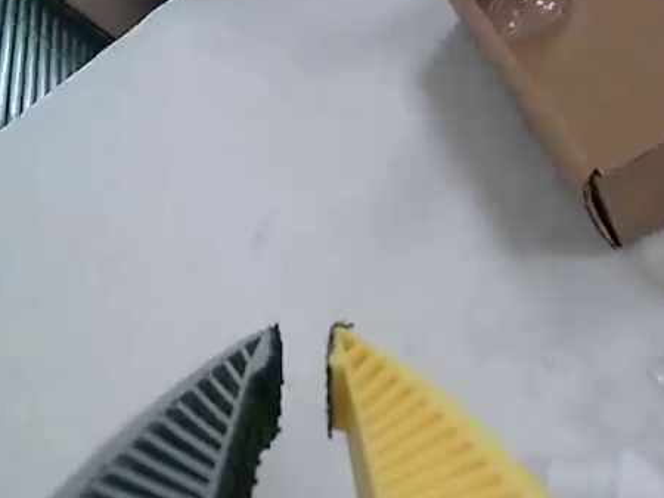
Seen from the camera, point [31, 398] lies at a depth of 15 inches.
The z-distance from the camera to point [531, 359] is 9 inches.
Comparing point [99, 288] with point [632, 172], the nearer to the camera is point [632, 172].
